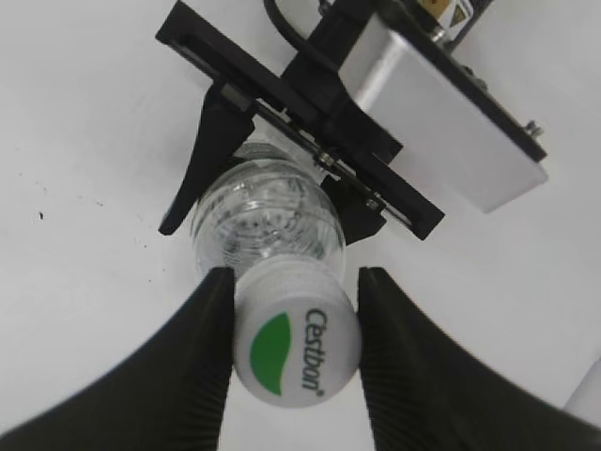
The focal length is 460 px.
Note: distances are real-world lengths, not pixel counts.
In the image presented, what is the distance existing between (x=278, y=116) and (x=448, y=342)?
8.8 centimetres

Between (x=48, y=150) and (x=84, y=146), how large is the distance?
1.2cm

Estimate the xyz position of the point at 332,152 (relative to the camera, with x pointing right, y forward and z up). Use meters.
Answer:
(0.009, 0.132, 0.016)

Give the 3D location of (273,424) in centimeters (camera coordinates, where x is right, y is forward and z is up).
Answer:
(-1.3, 21.1, -9.8)

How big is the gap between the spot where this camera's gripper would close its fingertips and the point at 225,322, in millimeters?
24

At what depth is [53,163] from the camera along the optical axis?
168 mm

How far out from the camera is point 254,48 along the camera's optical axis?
18.2 cm

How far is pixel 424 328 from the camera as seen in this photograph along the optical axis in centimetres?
8.8

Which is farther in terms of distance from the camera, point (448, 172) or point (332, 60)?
point (332, 60)

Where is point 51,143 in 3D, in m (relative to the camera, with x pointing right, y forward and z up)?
(-0.090, 0.167, 0.023)

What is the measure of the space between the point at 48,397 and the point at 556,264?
244 millimetres

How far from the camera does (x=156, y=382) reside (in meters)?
0.07

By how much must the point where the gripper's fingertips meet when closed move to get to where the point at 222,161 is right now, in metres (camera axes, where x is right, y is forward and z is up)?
(-0.023, 0.015, 0.039)

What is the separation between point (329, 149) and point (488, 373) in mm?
76

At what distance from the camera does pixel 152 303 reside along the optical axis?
18.6 cm

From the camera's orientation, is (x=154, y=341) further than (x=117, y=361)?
No

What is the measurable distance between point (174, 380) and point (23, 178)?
12.8cm

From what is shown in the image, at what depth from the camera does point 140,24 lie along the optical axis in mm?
169

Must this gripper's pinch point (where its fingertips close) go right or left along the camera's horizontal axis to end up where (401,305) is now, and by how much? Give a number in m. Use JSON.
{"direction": "right", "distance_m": 0.022}

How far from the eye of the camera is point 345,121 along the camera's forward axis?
0.407 feet

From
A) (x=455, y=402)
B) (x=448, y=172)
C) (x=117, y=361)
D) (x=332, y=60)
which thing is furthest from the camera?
(x=117, y=361)

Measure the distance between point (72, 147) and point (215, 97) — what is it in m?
0.07

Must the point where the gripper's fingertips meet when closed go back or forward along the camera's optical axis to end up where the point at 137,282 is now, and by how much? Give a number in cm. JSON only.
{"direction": "forward", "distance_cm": 6.2}

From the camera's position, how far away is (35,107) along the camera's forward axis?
0.16 m

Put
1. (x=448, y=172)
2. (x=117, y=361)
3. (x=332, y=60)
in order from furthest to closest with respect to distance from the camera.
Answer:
(x=117, y=361), (x=332, y=60), (x=448, y=172)

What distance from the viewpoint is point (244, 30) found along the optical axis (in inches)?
7.07

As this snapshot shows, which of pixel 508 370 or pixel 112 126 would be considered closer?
pixel 112 126
